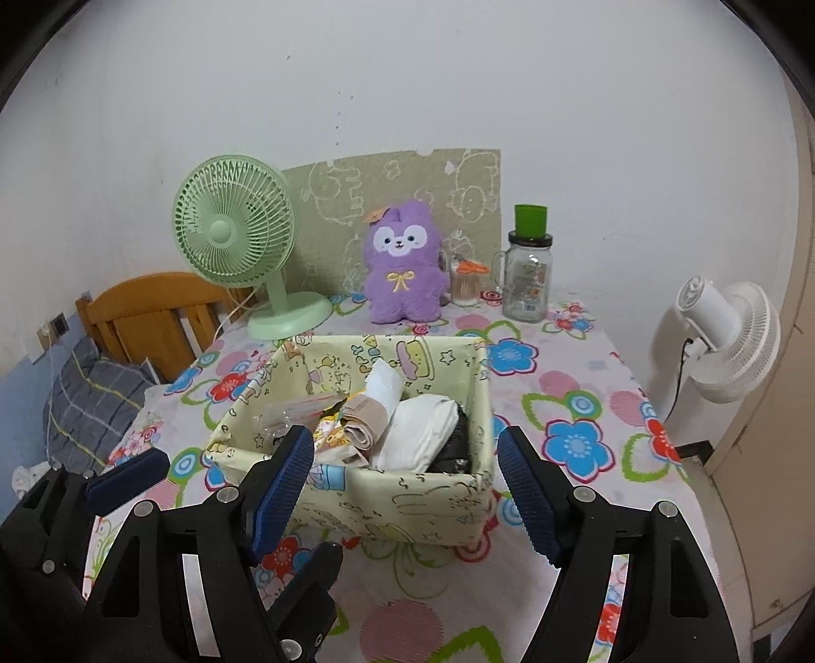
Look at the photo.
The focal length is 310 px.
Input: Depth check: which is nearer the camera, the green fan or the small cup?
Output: green fan
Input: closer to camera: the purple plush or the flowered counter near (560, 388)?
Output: flowered counter
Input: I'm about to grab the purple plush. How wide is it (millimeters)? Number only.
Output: 123
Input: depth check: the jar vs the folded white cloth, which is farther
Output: jar
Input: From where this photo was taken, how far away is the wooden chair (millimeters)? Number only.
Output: 722
